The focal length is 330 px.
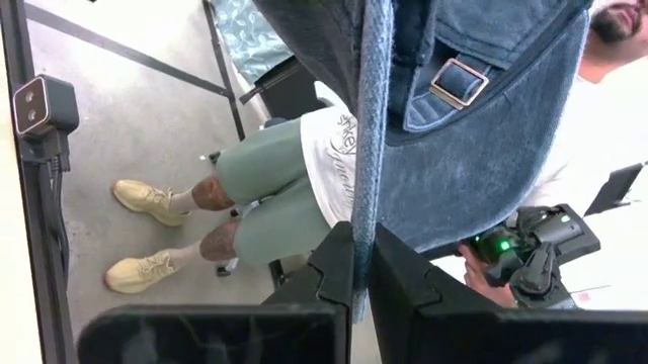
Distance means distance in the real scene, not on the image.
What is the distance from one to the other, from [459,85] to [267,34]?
245.9 centimetres

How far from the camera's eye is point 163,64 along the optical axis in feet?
5.92

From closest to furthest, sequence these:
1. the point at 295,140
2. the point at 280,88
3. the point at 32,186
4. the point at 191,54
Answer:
the point at 32,186
the point at 295,140
the point at 191,54
the point at 280,88

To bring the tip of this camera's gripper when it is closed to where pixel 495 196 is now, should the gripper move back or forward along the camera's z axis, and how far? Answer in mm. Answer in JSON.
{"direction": "forward", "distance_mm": 75}

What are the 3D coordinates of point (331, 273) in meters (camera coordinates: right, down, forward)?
(0.001, 0.019, 0.069)

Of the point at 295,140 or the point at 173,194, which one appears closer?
the point at 295,140

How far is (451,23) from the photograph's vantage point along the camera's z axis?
153 mm

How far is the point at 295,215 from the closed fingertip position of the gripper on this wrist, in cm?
78.3

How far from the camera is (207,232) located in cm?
162.4

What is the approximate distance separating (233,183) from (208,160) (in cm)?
98.8

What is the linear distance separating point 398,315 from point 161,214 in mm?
1515

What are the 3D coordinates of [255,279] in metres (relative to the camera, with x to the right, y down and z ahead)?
(-0.388, 0.520, 1.800)

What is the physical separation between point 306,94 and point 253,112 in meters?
0.42

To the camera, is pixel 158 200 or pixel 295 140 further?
pixel 158 200

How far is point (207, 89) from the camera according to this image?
207.3 centimetres

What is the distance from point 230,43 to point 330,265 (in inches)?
107.30

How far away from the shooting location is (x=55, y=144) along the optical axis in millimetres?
288

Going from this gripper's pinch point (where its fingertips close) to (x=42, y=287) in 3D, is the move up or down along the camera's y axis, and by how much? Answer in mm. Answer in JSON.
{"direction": "down", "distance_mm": 68}

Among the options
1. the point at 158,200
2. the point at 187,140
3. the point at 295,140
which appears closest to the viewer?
the point at 295,140

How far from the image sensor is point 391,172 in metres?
0.17

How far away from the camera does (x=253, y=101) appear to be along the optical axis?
2.53 meters

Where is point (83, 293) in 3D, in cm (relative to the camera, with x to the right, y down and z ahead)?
(-79.7, 35.7, 106.4)

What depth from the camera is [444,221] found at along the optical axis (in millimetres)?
184

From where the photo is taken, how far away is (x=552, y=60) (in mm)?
159

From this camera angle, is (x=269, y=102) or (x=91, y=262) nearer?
(x=91, y=262)

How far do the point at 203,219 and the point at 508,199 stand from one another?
1.63 metres

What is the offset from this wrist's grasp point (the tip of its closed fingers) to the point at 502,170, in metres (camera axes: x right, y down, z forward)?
(0.087, -0.027, 0.071)
